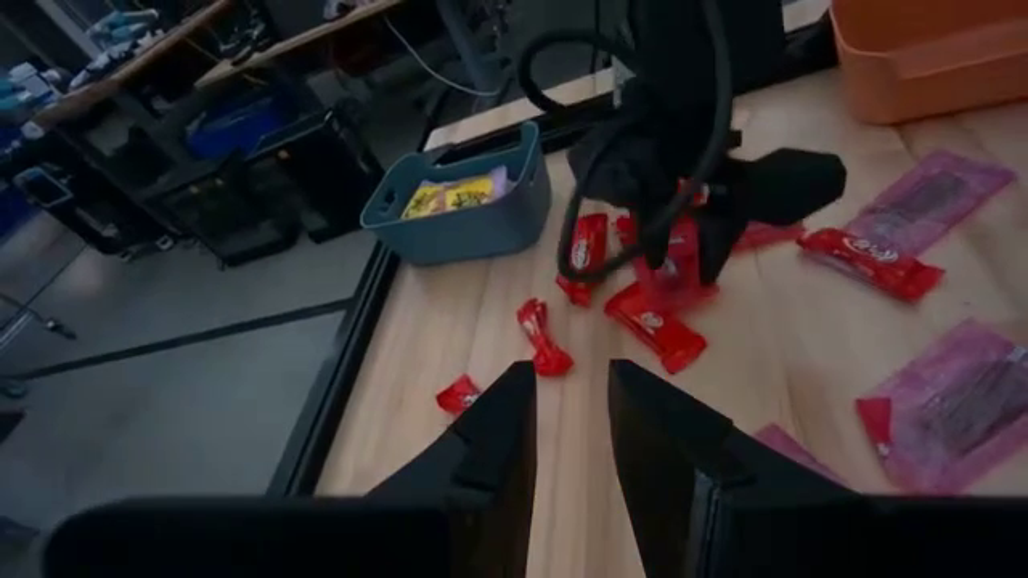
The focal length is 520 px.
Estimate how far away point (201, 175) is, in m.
2.516
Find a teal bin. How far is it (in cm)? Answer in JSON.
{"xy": [493, 230], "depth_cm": 53.1}
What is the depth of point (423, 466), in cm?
6.3
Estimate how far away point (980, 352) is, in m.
0.307
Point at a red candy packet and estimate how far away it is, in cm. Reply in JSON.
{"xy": [662, 331], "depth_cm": 40.4}
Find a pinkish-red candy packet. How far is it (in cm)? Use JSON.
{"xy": [943, 416], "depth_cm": 29.4}
